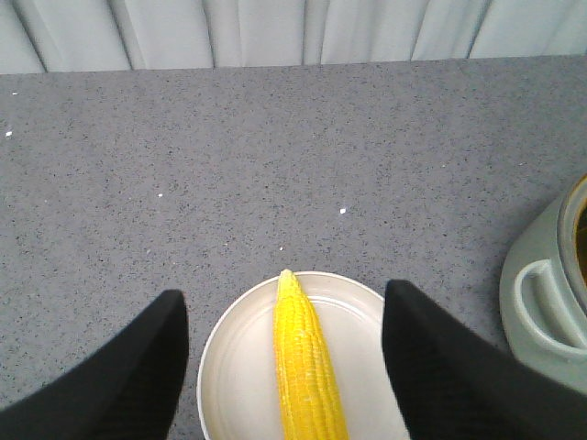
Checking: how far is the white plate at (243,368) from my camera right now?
about 0.411 meters
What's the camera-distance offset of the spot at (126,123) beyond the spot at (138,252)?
about 0.109 meters
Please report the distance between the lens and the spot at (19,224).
about 0.513 meters
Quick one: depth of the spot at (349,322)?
about 0.431 meters
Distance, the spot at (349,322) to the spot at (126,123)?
about 0.384 meters
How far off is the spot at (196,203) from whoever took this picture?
about 0.526 meters
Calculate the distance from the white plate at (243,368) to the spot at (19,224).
about 0.305 meters
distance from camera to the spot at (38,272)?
about 0.479 meters
